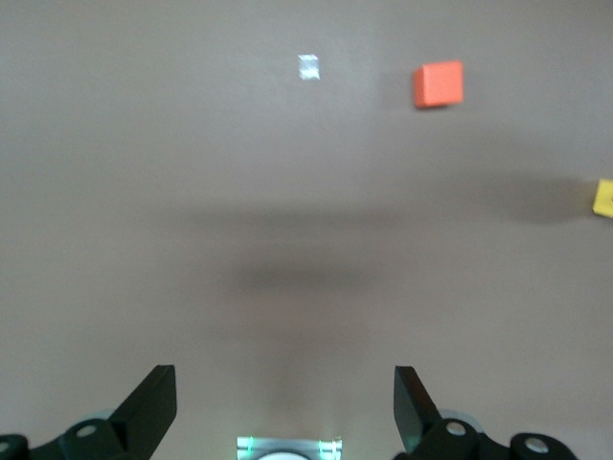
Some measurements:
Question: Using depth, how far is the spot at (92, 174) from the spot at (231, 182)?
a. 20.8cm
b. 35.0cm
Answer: a. 20.8cm

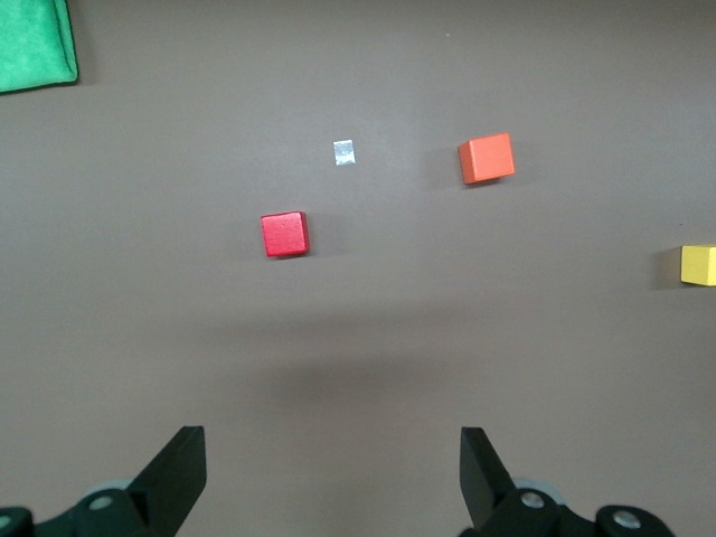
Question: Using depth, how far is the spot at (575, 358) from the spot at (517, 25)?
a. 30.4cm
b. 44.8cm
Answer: b. 44.8cm

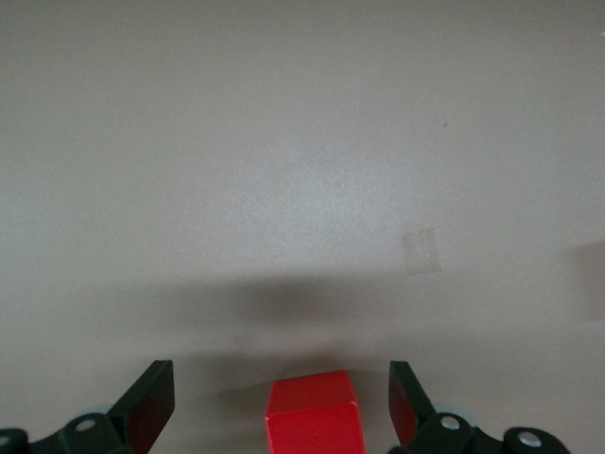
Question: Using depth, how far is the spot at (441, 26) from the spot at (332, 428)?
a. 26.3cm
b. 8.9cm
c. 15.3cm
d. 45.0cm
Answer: a. 26.3cm

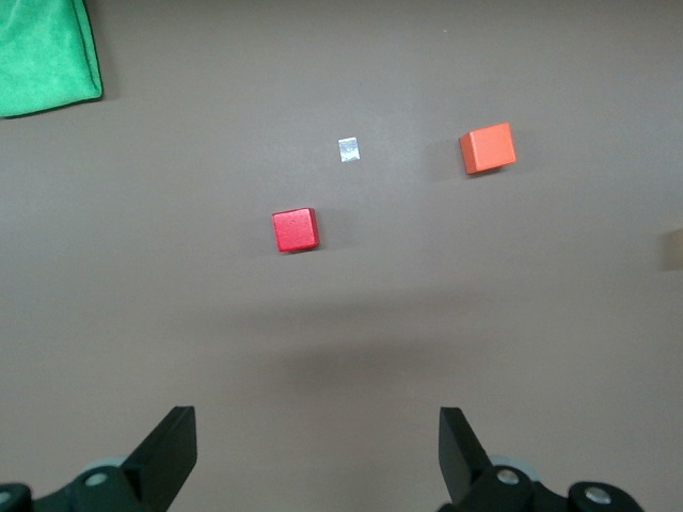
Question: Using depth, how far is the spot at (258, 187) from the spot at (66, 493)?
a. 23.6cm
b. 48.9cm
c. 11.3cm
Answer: b. 48.9cm

